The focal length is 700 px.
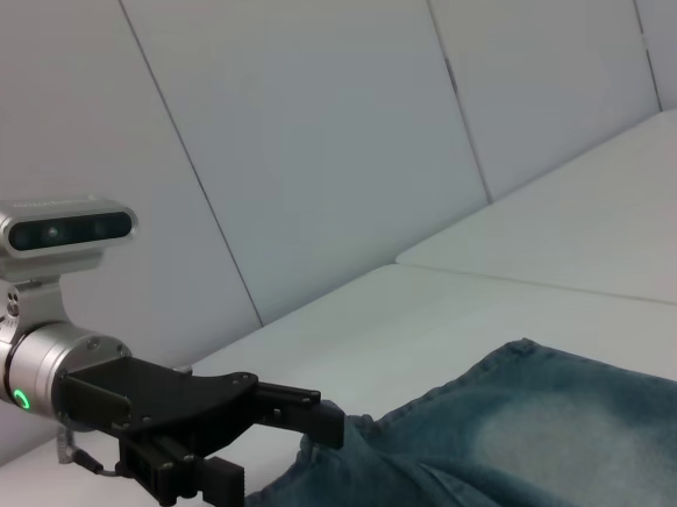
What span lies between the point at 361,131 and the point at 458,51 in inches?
7.49

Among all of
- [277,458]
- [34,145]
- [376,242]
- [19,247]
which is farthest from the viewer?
[376,242]

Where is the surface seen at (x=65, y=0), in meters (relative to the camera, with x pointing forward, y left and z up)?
(0.798, 0.304, 0.282)

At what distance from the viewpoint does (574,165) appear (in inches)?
42.42

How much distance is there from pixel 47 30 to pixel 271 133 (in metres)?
0.279

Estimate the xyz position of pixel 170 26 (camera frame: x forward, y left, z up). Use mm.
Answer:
(846, 199, 270)

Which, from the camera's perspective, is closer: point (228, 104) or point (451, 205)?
point (228, 104)

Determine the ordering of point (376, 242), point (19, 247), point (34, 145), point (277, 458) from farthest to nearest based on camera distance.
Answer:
point (376, 242), point (34, 145), point (277, 458), point (19, 247)

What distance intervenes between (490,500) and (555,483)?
5.2 cm

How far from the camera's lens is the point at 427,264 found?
89.7 cm

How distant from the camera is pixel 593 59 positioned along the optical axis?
1.103 m

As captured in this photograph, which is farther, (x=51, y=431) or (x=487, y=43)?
(x=487, y=43)

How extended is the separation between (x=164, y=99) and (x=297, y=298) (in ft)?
0.997

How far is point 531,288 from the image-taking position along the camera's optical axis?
70.6cm

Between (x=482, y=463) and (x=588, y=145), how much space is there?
2.598 ft

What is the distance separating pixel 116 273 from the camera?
2.790 ft

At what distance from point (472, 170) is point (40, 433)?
670 millimetres

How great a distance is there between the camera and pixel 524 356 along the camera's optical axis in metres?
0.561

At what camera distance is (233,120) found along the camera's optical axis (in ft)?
2.914

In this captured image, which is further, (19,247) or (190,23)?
(190,23)

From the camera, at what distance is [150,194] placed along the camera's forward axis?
857mm

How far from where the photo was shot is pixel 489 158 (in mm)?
1047

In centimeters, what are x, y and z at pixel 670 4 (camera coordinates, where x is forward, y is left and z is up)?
(106.7, -49.9, 37.5)
